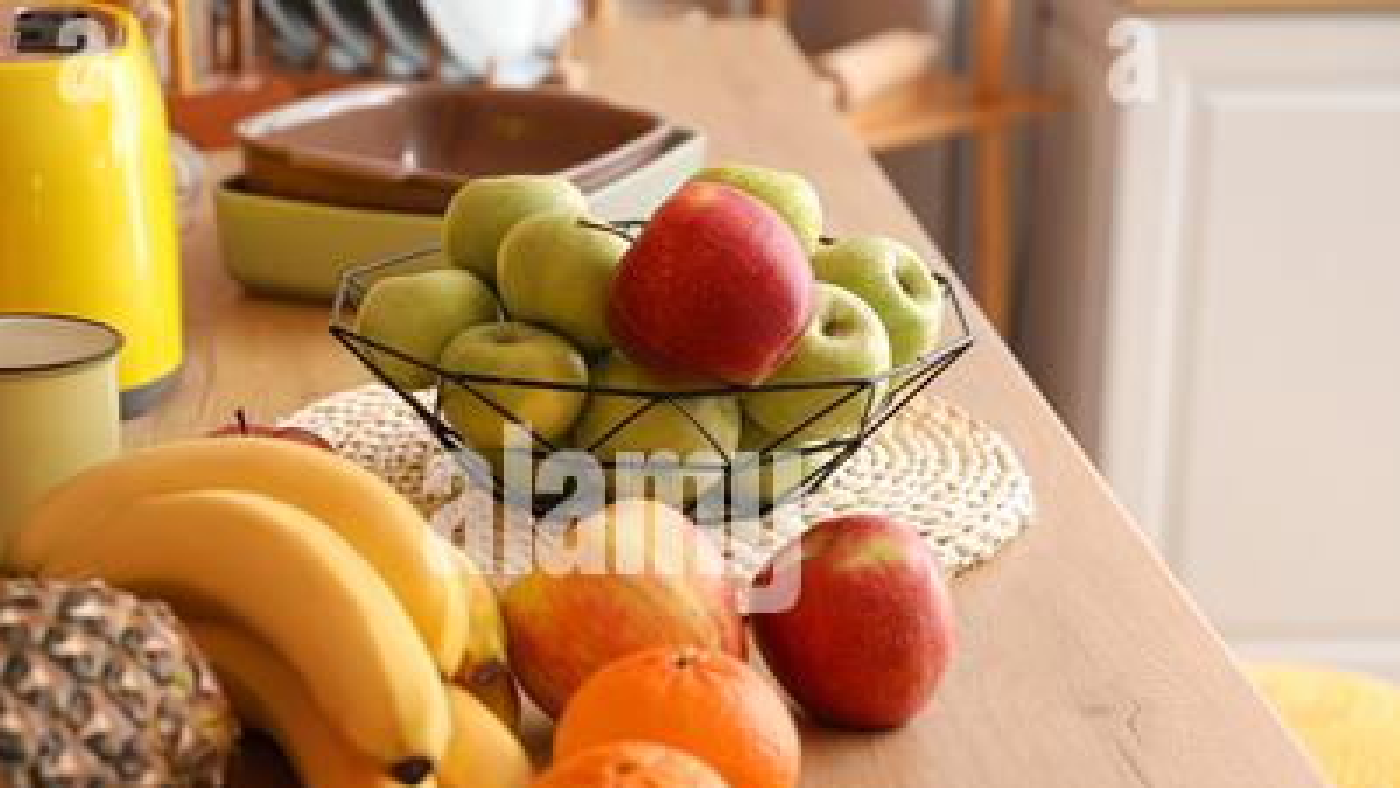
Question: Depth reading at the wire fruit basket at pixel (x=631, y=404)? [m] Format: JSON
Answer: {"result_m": 1.69}

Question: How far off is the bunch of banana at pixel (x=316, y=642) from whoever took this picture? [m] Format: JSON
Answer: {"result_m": 1.41}

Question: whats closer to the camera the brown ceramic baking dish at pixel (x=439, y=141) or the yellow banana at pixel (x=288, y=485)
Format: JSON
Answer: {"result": "yellow banana"}

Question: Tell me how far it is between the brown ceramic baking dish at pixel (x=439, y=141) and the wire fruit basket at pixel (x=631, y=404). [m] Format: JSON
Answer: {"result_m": 0.64}

